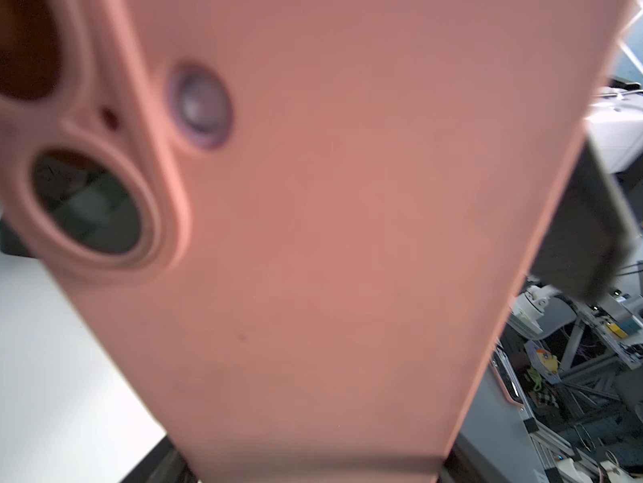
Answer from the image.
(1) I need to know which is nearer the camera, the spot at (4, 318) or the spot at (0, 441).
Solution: spot at (0, 441)
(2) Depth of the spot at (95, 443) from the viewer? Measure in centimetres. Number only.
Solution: 21.0
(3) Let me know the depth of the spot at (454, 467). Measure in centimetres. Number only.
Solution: 6.7
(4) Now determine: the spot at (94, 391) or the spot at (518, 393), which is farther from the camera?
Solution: spot at (518, 393)
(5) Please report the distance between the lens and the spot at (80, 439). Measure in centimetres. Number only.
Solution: 20.6
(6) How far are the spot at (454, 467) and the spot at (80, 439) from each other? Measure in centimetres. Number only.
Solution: 28.9
